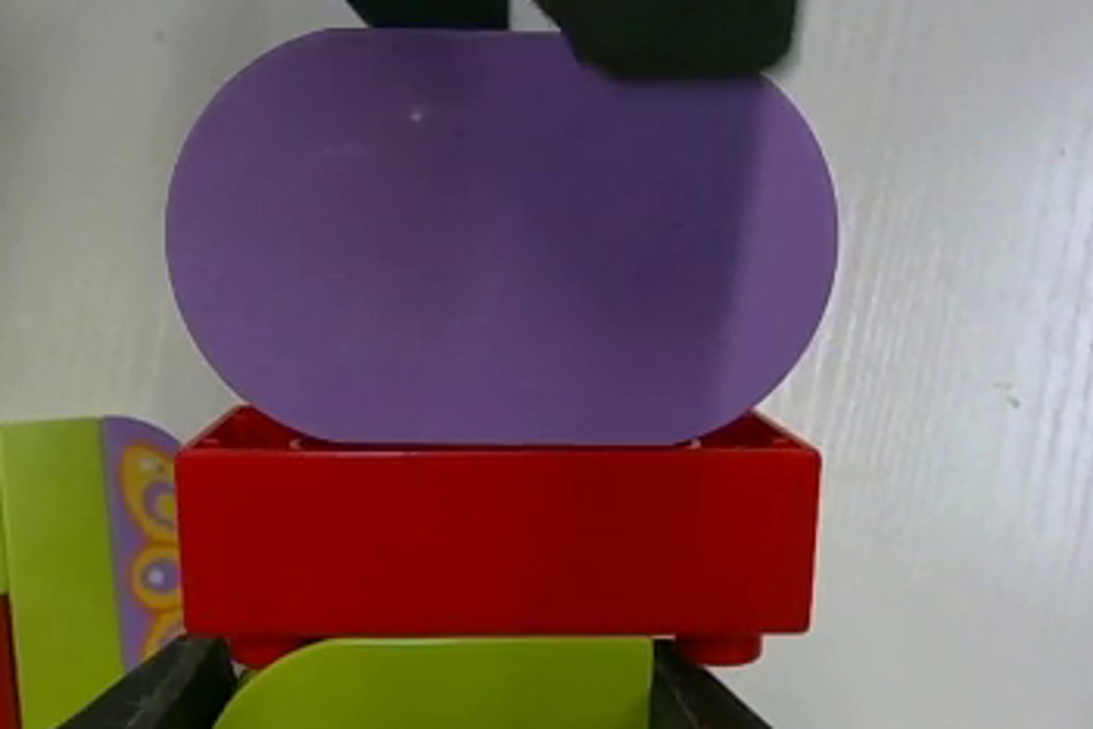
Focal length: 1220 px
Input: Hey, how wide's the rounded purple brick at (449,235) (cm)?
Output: The rounded purple brick at (449,235): about 3.7 centimeters.
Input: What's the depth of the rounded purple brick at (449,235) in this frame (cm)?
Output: Roughly 11.2 centimeters.
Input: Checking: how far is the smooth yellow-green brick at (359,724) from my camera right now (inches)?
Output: Looks like 4.9 inches.
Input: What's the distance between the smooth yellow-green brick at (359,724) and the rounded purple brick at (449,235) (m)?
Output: That's roughly 0.049 meters.
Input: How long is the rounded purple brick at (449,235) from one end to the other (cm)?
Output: I make the rounded purple brick at (449,235) about 6.2 centimeters.
